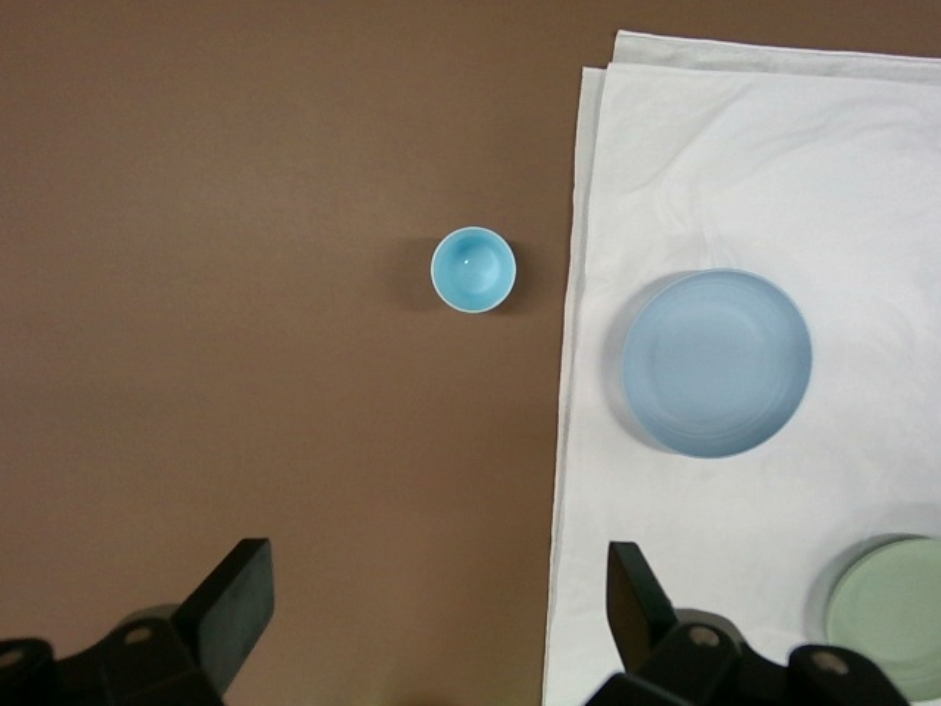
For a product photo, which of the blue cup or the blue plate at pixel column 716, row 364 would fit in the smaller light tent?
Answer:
the blue cup
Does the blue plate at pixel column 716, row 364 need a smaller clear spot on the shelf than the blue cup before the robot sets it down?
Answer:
no
